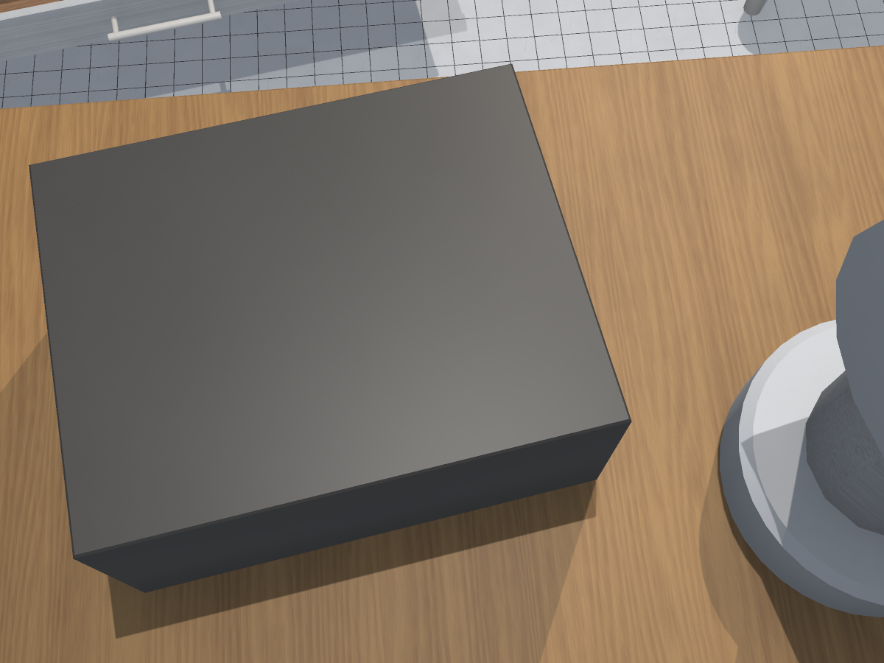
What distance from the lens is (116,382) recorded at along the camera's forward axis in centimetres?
32.0

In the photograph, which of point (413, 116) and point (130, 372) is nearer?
point (130, 372)

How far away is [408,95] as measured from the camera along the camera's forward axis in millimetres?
360

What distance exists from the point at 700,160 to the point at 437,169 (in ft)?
0.491

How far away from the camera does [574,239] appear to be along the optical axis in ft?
1.403

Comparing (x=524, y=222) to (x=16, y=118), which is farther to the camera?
(x=16, y=118)

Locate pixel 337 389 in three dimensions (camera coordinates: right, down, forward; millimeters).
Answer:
(-33, 18, 319)

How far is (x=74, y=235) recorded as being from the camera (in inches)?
13.36

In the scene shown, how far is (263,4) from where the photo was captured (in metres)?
1.365

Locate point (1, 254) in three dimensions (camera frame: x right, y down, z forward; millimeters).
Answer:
(-186, -33, 425)

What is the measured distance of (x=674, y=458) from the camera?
0.392 meters

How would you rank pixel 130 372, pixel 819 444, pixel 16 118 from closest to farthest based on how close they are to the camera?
pixel 130 372 → pixel 819 444 → pixel 16 118

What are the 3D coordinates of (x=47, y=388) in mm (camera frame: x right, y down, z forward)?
(-158, 23, 403)

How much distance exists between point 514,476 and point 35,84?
1455 mm

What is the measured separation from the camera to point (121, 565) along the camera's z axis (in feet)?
1.059

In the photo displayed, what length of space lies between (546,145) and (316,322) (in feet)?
0.546

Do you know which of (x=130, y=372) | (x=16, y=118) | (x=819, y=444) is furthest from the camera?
(x=16, y=118)

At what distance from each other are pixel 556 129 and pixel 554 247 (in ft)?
0.418

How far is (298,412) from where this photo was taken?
31.6 cm

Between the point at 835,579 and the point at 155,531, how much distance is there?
8.86 inches

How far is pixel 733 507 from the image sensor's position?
37.6cm

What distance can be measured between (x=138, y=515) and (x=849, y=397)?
22.6cm
